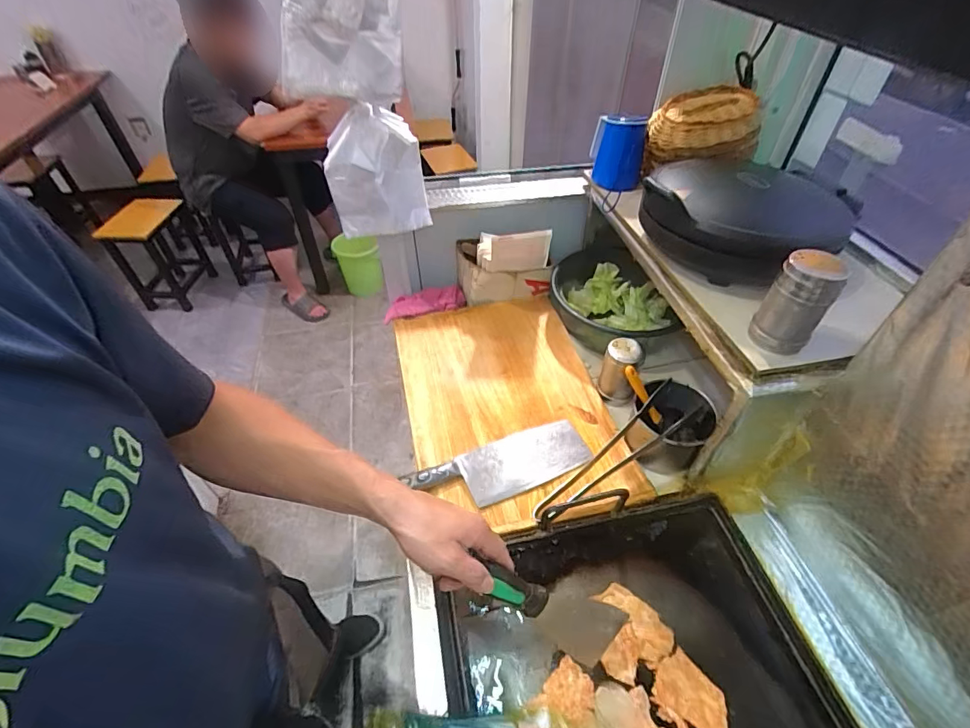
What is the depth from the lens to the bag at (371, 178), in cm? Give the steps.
Opposite edges: (367, 102), (367, 236)
Actual span across the view ≈ 22.4 cm
Apparent span = 236 - 102 = 134 px
Focal length ≈ 450 px
Depth = focal length × actual span / apparent span = 450 × 22.4 / 134 = 75.2 cm
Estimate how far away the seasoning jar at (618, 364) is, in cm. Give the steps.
Opposite edges: (628, 337), (609, 402)
Actual span across the view ≈ 11.5 cm
Apparent span = √((628 - 609)² + (402 - 337)²) = 68 px
Depth = focal length × actual span / apparent span = 450 × 11.5 / 68 = 76.1 cm
